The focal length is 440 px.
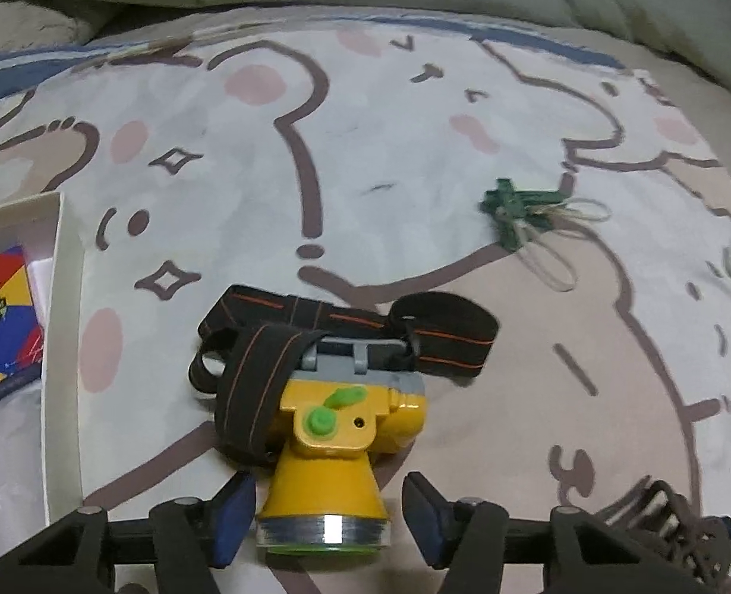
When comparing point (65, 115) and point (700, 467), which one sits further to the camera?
point (65, 115)

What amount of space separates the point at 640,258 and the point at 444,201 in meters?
0.155

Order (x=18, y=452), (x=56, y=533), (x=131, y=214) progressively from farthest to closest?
(x=131, y=214) > (x=18, y=452) > (x=56, y=533)

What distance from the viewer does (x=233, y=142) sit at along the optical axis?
0.289 meters

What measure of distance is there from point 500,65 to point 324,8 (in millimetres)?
246

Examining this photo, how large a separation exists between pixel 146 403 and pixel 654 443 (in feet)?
0.892

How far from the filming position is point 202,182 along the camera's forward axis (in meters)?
0.269

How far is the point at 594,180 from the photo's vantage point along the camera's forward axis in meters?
0.327

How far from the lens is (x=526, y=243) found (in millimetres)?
270

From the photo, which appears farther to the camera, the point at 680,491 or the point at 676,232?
the point at 676,232

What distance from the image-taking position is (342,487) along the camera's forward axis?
0.128 metres

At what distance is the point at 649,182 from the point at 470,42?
0.215 meters

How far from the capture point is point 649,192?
337mm

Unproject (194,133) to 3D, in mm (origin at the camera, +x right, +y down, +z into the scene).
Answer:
(-119, -123, 291)

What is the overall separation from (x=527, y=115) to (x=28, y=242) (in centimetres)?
39.2

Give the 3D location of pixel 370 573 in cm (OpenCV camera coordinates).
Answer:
(0.4, 11.2, 15.6)

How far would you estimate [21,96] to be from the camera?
30.2cm

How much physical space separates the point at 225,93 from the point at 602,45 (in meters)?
0.604

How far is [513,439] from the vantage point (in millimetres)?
198

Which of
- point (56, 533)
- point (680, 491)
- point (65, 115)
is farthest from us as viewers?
point (65, 115)

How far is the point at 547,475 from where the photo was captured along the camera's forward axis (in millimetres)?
189

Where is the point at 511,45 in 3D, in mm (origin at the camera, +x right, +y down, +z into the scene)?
(162, -283, 415)
